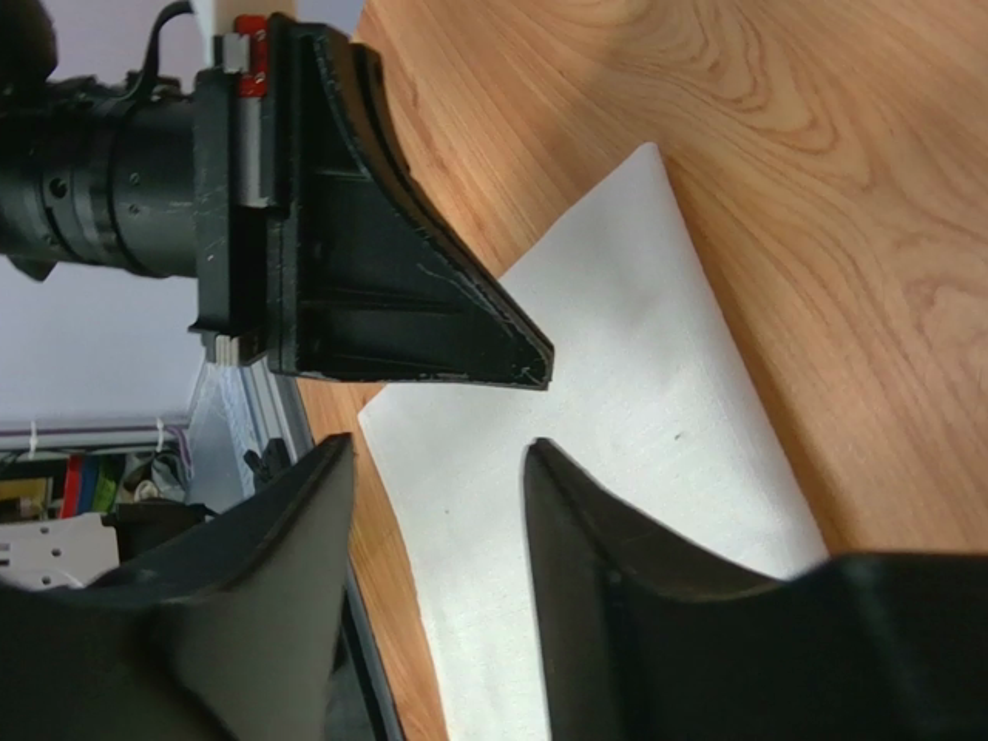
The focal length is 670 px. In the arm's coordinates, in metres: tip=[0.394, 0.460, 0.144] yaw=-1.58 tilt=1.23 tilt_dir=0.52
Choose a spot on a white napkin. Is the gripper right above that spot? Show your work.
White napkin: at (649, 409)
Spot straight below the gripper: (749, 433)
Offset right in the image ≈ -0.041 m
Offset up in the image ≈ 0.009 m
Image right, in the arm's axes = (cos(yaw), sin(yaw)) = (cos(-1.58), sin(-1.58)) = (-0.009, -1.000)
Image up, in the arm's axes = (-sin(yaw), cos(yaw)) = (1.000, -0.009)
Move = offset right × image right + offset up × image up = -0.041 × (-0.009, -1.000) + 0.009 × (1.000, -0.009) = (0.009, 0.041) m
Goal = tip + move = (0.394, 0.460) + (0.009, 0.041) = (0.403, 0.501) m
Distance to move = √(0.009² + 0.041²) = 0.042 m
Lined up (within 0.02 m)? 0.042 ≥ 0.02, so no
